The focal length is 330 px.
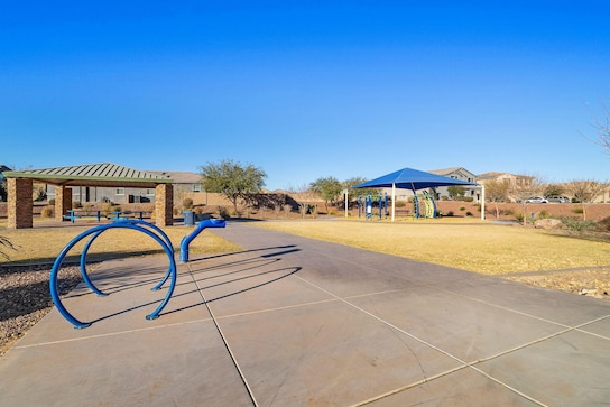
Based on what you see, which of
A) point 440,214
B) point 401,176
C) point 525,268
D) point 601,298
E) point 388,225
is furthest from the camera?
point 440,214

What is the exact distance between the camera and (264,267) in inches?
302

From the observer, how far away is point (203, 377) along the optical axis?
9.13 feet

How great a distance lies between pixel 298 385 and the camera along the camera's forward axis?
8.91ft

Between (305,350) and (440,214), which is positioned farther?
(440,214)

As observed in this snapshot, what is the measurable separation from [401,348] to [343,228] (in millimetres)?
17387

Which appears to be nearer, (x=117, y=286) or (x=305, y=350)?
(x=305, y=350)

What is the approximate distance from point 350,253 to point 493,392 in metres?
7.24

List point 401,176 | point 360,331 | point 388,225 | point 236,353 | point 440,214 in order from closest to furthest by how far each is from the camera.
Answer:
point 236,353, point 360,331, point 388,225, point 401,176, point 440,214

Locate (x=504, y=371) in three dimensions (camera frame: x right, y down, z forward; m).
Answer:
(1.75, 1.49, 3.06)

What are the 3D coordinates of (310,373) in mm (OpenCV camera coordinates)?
(37, 1481, 2900)

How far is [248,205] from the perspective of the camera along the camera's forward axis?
3802cm

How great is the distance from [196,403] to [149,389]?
0.46 m

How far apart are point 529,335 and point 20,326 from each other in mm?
5998

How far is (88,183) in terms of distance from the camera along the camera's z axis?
19728mm

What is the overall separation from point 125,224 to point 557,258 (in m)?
10.8

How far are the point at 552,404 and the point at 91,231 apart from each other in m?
4.84

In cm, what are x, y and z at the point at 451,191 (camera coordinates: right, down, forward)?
(2492, -206, 5884)

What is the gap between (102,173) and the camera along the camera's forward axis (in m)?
18.0

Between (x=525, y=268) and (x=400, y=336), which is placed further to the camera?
(x=525, y=268)

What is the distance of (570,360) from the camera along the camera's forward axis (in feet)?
10.9

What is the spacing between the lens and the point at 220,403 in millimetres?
2442

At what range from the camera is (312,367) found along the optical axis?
9.91ft
